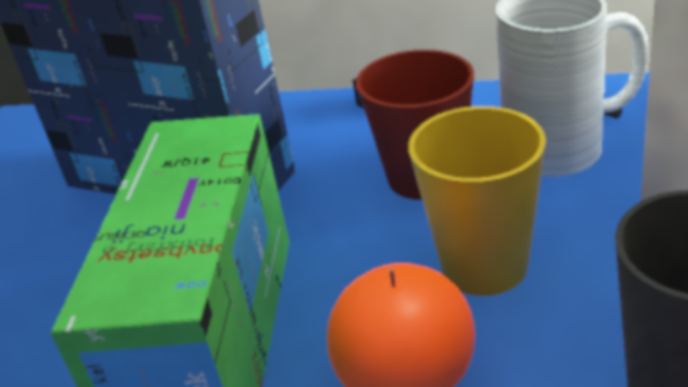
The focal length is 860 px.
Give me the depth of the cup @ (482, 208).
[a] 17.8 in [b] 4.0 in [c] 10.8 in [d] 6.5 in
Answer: a
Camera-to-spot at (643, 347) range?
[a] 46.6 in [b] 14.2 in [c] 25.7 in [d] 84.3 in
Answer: b
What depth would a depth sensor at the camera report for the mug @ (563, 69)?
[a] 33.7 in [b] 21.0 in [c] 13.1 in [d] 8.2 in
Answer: b
